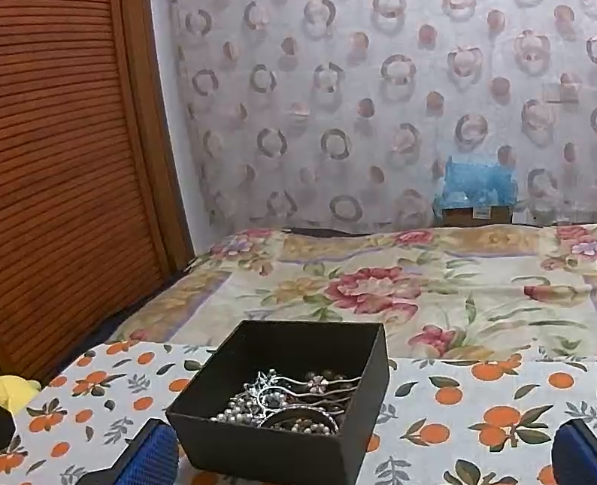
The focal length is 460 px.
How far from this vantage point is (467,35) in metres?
1.82

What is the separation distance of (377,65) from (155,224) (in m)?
1.22

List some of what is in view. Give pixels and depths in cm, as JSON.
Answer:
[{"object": "jewelry", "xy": [292, 398], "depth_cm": 35.3}]

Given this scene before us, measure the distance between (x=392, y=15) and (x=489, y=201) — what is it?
94.8 cm

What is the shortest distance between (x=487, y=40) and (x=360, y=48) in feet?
1.88

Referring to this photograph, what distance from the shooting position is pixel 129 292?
1.32 meters

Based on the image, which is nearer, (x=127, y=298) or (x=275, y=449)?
(x=275, y=449)

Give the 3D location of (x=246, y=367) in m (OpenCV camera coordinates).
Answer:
(-0.047, 0.108, 0.397)

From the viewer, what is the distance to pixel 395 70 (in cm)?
197.3

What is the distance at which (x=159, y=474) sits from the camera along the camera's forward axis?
0.10m

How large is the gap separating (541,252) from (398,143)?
1.03m

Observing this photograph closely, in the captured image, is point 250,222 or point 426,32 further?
point 250,222

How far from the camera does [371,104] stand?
2.06 metres

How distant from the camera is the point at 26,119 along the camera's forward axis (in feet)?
3.17

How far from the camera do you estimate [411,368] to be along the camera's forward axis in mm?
378

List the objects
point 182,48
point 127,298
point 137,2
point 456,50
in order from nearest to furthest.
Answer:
point 127,298 → point 456,50 → point 137,2 → point 182,48

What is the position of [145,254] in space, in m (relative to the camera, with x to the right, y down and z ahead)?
(-0.483, 0.029, 1.407)

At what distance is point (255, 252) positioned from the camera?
1513 millimetres
